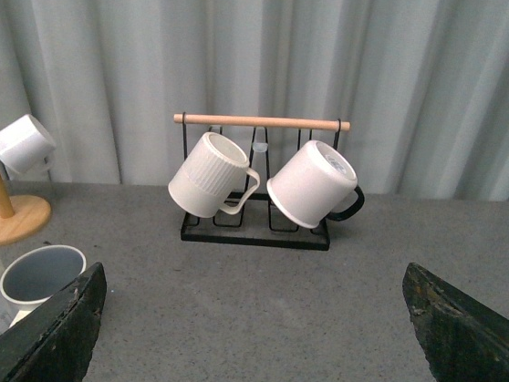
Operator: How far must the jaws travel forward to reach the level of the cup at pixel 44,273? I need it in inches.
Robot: 8.7
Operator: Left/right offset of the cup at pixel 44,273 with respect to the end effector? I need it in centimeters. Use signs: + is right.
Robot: -20.0
